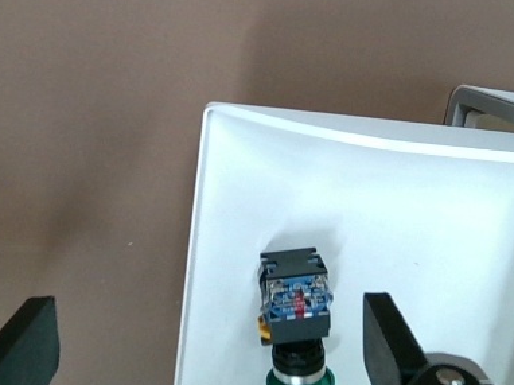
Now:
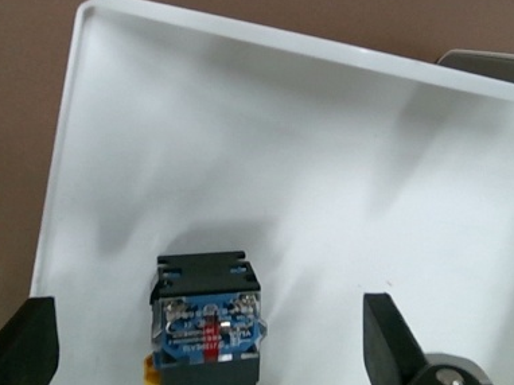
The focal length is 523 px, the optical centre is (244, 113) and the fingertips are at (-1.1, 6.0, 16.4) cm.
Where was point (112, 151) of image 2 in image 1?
[231, 193]
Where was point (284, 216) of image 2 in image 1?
[341, 223]
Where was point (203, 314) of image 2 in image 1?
[293, 289]
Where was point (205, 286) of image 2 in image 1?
[292, 272]
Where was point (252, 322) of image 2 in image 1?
[323, 292]
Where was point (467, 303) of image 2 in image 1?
[475, 276]
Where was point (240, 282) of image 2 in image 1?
[314, 268]
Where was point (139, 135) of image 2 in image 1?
[247, 181]
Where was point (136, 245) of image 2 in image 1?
[247, 247]
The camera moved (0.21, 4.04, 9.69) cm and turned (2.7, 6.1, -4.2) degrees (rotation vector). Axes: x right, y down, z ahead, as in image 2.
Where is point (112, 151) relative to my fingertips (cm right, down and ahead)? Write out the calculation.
Match in image 1: (231, 193)
Lens distortion: small
Without the rotation = (231, 193) rotated by (-2.7, -6.1, 4.2) degrees = (168, 216)
Disparity in y = 216 − 151 = 65 px
Pixels from centre = 216 − 113 = 103 px
Depth = (focal length × move down − pixels from centre × move ahead) ÷ disparity = (523 × 4.04 − 103 × 9.69) ÷ 65 = (2112.92 − 998.07) ÷ 65 = 1114.85 ÷ 65 = 17.2 cm
Right of the camera = (x − centre x) × depth ÷ focal length = (112 − 244) × 17.2 ÷ 523 = -4.3 cm
Down from the camera = (y − centre y) × depth ÷ focal length = (151 − 113) × 17.2 ÷ 523 = 1.2 cm
From the fingertips = (right, down, depth) − fingertips = (-4.3, 1.2, 17.2) − (-1.1, 6.0, 16.4) = (-3.2, -4.8, 0.8) cm
Between the fingers? no
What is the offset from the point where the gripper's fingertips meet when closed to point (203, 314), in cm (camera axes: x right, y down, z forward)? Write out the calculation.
Match in image 1: (293, 289)
Lens distortion: small, but the point shifts too little to triangulate reliably
Depth by eye ≈ 16.8 cm
Right of the camera = (x − centre x) × depth ÷ focal length = (203 − 244) × 16.8 ÷ 523 = -1.3 cm
Down from the camera = (y − centre y) × depth ÷ focal length = (314 − 113) × 16.8 ÷ 523 = 6.5 cm
From the fingertips = (right, down, depth) − fingertips = (-1.3, 6.5, 16.8) − (-1.1, 6.0, 16.4) = (-0.2, 0.5, 0.4) cm
Between the fingers? yes
